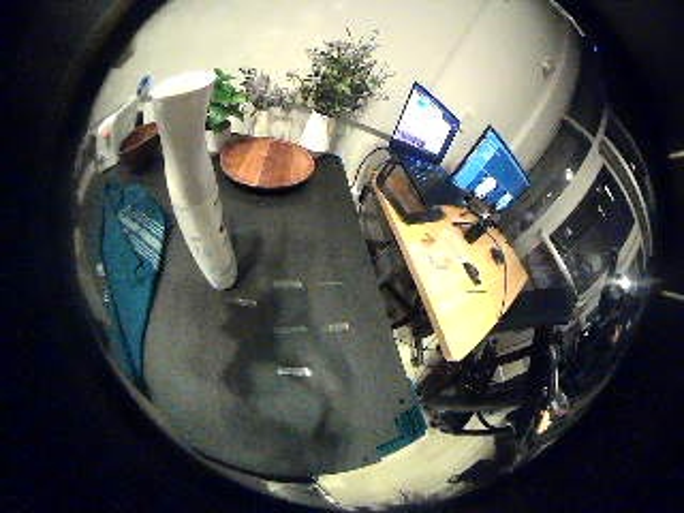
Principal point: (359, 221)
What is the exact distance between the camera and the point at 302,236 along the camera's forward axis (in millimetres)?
312

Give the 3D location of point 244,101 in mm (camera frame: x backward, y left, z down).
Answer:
(-266, 284, -272)

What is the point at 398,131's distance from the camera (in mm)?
485

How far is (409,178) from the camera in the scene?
45.3 cm

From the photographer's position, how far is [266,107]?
0.38 m

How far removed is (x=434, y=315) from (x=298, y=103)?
2.585 ft

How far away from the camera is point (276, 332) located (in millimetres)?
177

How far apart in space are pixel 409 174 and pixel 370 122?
317 mm

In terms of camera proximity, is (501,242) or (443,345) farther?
(501,242)

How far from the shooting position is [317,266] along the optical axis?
282 mm

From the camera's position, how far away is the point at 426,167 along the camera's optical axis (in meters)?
0.57

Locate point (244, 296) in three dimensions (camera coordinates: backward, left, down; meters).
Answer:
(-0.189, 0.180, 0.119)

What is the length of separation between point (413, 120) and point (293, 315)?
0.62 meters

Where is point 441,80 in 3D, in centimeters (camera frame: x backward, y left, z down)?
(-50.5, -32.9, -58.2)

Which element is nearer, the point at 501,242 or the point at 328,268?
the point at 328,268

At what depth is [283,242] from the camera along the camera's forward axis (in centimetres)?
28.2

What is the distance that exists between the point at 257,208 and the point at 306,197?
12.6 cm

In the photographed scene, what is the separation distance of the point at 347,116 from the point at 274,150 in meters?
0.32

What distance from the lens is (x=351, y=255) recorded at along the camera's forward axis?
0.33 m

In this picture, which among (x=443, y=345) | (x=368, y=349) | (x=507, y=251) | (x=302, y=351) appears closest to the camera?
(x=302, y=351)

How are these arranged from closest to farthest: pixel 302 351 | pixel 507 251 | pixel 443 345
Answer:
1. pixel 302 351
2. pixel 443 345
3. pixel 507 251

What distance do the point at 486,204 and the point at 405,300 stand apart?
900mm

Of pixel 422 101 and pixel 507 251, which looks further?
pixel 507 251
